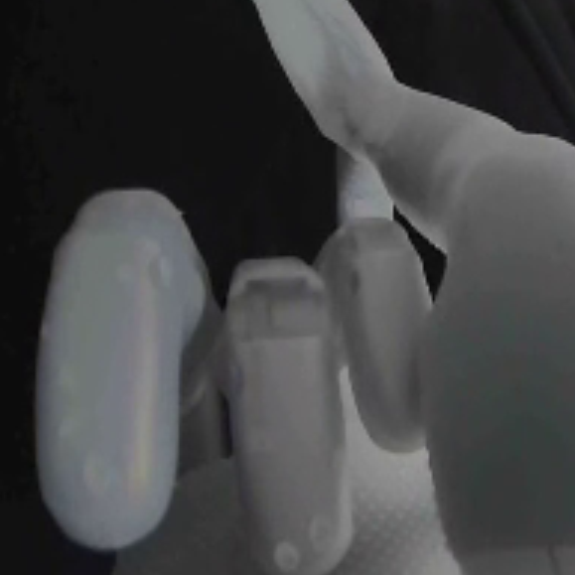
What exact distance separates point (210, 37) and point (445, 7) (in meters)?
0.482

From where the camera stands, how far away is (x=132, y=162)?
50.0 cm

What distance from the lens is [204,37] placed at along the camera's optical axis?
519mm

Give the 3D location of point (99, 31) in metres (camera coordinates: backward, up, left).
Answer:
(-0.474, 0.245, 0.262)

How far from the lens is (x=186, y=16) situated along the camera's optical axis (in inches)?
20.04

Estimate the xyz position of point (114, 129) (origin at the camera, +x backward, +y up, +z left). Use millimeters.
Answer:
(-491, 147, 226)

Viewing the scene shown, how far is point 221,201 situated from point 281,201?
0.083m

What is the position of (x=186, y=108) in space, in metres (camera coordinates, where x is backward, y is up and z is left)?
(-0.517, 0.179, 0.141)

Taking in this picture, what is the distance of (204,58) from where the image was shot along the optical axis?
0.520 m

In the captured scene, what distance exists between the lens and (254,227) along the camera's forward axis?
0.551m

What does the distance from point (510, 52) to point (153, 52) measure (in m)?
0.752

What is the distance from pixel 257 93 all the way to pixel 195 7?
0.133 m

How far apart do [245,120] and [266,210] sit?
0.333 ft

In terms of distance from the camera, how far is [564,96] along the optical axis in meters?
0.816

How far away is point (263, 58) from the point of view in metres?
0.546

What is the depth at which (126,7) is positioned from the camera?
18.99 inches

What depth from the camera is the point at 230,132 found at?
0.537 meters
